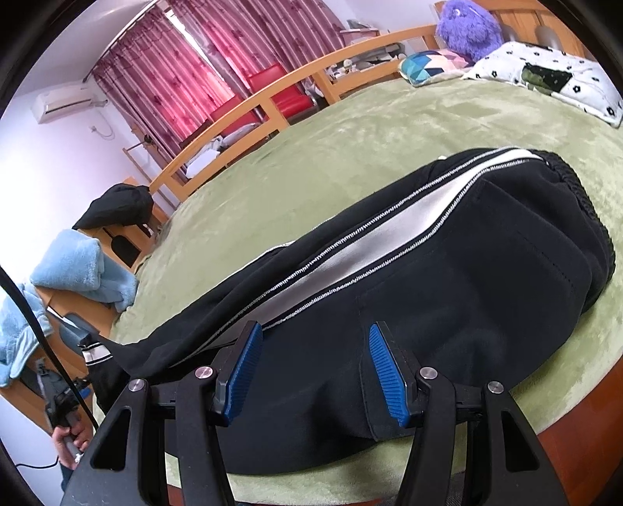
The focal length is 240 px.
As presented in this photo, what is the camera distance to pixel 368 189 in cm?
36.9

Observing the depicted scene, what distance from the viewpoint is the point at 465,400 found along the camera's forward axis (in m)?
0.058

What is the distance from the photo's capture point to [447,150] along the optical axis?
1.072 feet

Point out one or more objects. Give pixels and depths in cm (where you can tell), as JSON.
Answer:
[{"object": "purple plush toy", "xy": [467, 27]}, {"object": "green bedspread", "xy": [350, 129], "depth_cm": 61.6}, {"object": "curved wooden rail", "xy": [253, 104], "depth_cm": 88.3}, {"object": "flowered pillow", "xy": [545, 74]}, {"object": "light blue blanket", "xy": [78, 265]}, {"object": "black garment", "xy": [116, 206], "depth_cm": 73.3}]

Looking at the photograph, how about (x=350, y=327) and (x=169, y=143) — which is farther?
(x=169, y=143)

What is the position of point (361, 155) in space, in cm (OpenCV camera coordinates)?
(9.6, -23.3, 46.8)

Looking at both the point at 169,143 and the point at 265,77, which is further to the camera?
the point at 169,143

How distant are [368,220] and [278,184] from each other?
44.0 cm

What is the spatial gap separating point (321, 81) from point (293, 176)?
2.179 feet

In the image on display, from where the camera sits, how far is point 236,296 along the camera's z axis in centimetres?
23.0

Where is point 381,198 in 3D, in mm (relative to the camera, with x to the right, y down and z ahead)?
(62, -63, 216)

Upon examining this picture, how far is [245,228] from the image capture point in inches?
20.41

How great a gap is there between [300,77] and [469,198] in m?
1.035

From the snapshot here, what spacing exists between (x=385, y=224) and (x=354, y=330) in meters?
0.098

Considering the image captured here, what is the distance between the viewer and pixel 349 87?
88.8 cm

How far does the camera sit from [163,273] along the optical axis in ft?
2.204

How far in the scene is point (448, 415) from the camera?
5.1 cm

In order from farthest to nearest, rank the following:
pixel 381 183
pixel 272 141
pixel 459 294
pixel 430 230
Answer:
pixel 272 141, pixel 381 183, pixel 430 230, pixel 459 294
